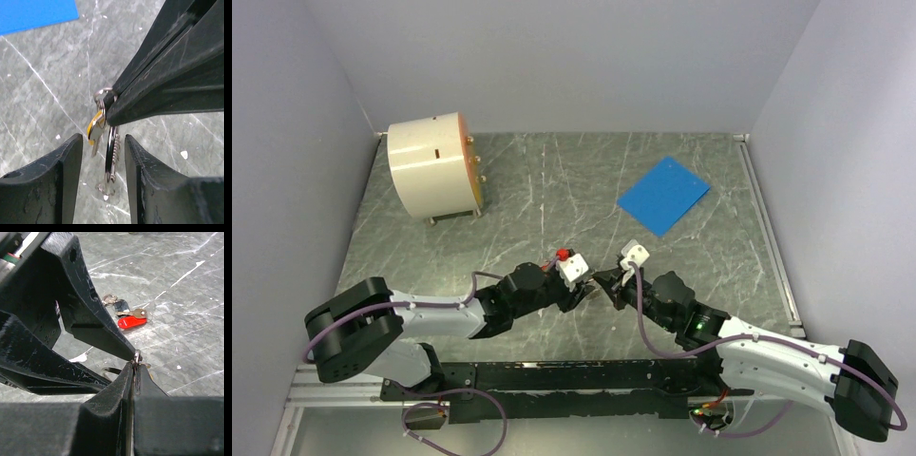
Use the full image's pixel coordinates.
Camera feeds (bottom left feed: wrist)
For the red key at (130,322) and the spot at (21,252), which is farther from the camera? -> the red key at (130,322)
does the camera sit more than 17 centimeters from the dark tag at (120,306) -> yes
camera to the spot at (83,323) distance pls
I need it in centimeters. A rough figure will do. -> approximately 17 centimeters
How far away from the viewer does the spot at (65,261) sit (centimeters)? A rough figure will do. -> approximately 12 centimeters
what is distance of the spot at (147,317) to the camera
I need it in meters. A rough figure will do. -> approximately 0.33 meters
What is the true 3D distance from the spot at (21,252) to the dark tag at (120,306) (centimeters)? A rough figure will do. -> approximately 25 centimeters
